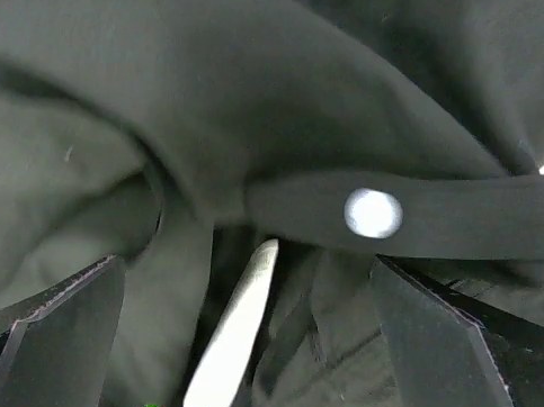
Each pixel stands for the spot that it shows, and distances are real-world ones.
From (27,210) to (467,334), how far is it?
0.211 m

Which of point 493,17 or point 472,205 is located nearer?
point 472,205

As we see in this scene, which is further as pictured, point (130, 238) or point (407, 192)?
point (130, 238)

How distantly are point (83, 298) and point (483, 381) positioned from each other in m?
0.095

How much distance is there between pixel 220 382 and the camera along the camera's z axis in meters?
0.193

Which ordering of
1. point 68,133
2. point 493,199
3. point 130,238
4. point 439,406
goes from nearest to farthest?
point 439,406 → point 493,199 → point 68,133 → point 130,238

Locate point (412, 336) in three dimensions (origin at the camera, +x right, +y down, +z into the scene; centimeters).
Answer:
(3.7, 3.5, 11.6)

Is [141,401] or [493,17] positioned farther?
[141,401]

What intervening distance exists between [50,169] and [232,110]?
0.094 metres

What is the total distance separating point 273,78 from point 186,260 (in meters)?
0.084

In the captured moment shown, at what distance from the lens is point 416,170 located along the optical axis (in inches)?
5.76

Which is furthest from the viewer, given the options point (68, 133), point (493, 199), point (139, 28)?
point (68, 133)

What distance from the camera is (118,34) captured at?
15.4 centimetres

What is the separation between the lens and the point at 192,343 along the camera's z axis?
210 millimetres

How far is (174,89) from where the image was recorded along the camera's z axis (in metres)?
0.155

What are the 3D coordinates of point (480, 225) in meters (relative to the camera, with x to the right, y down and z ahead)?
(0.060, 0.006, 0.129)

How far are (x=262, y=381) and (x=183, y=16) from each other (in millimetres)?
156

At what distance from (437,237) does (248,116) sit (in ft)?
0.244

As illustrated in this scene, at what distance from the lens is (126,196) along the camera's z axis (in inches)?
8.19

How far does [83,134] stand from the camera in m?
0.173

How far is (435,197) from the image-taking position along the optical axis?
132mm

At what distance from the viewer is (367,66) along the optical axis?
14.5 centimetres

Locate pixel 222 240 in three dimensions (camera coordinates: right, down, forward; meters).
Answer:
(-0.023, 0.017, 0.206)
